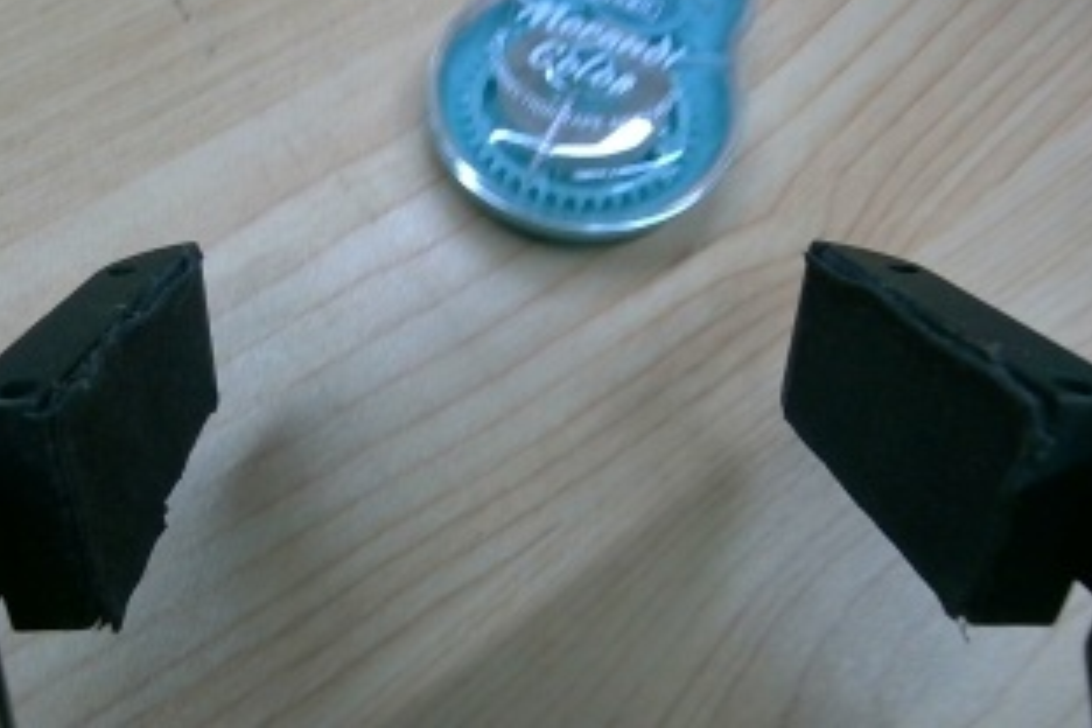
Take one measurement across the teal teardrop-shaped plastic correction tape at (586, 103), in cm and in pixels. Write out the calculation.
Actual size ≈ 4.8 cm
Edges: (435, 64), (733, 64)
Apparent size = 733 - 435 = 298 px
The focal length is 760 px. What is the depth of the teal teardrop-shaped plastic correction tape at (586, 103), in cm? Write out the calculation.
Depth = focal length * actual size / apparent size = 760 * 4.8 / 298 = 12.2 cm
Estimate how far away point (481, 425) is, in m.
0.11
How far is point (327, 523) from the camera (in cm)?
10.3
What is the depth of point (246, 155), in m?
0.13
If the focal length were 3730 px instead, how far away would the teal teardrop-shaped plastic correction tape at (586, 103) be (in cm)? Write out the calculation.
Depth = focal length * actual size / apparent size = 3730 * 4.8 / 298 = 60.1 cm
